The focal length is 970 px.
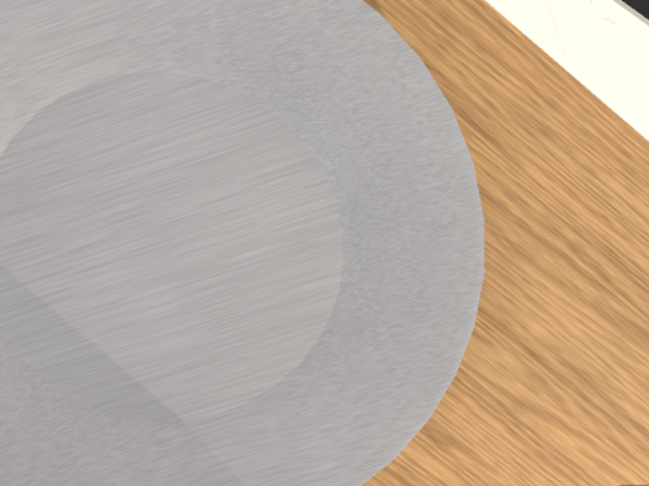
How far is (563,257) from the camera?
393mm

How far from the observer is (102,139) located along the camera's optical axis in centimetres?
36.6

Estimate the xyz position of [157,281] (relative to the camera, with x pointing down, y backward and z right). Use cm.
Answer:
(1.5, -38.4, -6.7)

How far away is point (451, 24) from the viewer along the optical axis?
36.3 cm

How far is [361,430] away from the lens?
0.40m

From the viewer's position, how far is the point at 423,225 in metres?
0.37

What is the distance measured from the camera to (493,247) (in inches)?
15.35

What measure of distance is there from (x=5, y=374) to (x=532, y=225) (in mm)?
222

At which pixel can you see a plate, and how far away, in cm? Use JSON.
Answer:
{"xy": [155, 235], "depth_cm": 37.8}

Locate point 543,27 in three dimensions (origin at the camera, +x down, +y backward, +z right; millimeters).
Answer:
(-81, -365, 82)

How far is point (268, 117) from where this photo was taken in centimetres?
36.6

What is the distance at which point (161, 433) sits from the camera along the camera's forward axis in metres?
0.40
